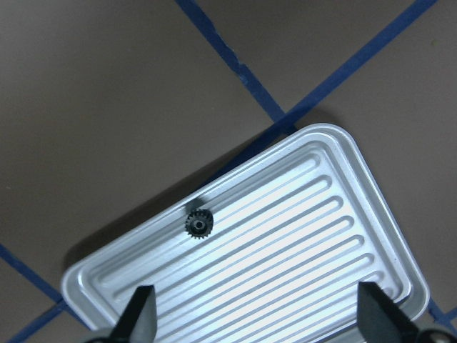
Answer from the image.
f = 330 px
the small black bearing gear left-right relation to gripper ... Left
approach-axis distance from the fingertips to the small black bearing gear ... 93 millimeters
EE-frame vertical error the small black bearing gear ... Up: 8 millimeters
